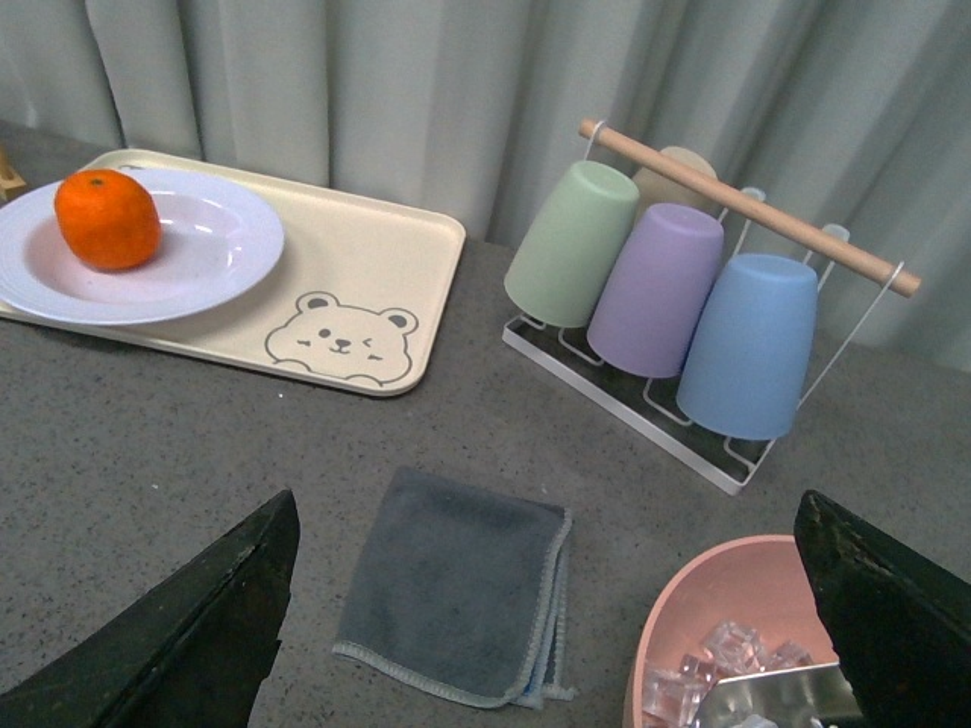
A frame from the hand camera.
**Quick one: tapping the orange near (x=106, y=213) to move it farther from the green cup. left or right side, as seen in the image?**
right

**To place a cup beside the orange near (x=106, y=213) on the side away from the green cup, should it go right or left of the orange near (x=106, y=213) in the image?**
left

